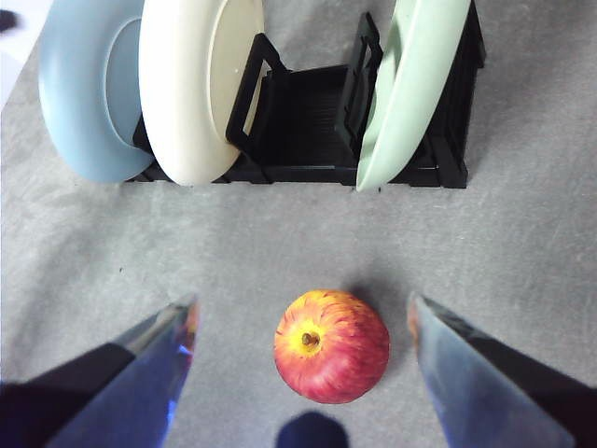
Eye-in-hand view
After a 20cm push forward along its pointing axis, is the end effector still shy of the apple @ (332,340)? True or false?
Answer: False.
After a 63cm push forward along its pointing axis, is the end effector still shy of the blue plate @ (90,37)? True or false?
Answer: False.
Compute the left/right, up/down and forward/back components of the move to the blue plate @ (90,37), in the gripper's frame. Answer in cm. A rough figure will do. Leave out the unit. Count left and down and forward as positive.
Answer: +18, -9, +27
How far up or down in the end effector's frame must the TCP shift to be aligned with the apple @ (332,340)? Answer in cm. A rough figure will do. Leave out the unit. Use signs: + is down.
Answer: +8
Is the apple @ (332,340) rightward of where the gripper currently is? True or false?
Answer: True.
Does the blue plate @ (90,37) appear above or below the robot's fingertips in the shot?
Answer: Above.
